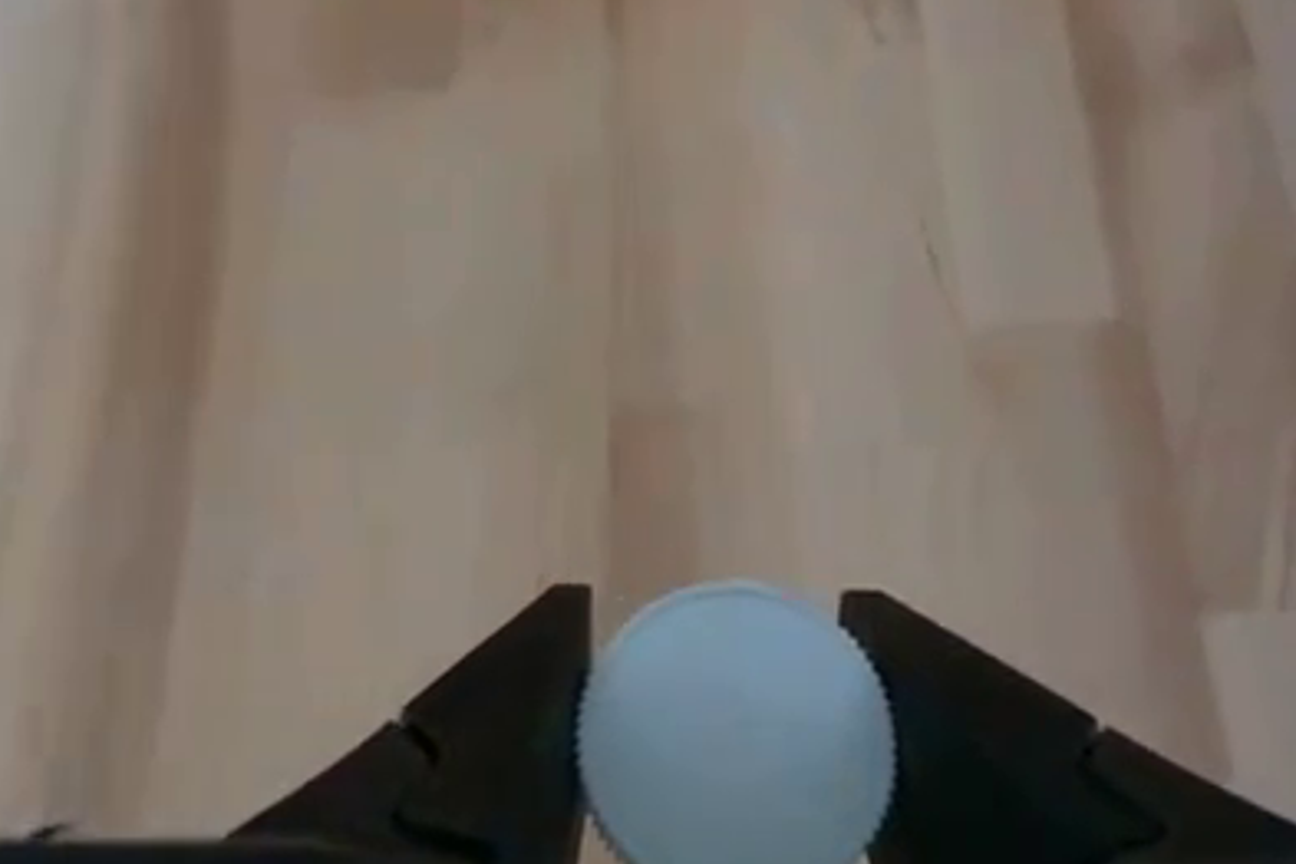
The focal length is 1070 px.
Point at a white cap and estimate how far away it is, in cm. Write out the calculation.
Location: (737, 730)
Endpoints: (578, 745), (892, 745)
Size in pixels = 892 - 578 = 314 px
Physical size: about 2.5 cm
Distance = focal length * physical size / size in pixels = 1070 * 2.5 / 314 = 8.5 cm
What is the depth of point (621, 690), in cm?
8.5
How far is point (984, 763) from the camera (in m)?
0.071
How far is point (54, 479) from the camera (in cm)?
26.6
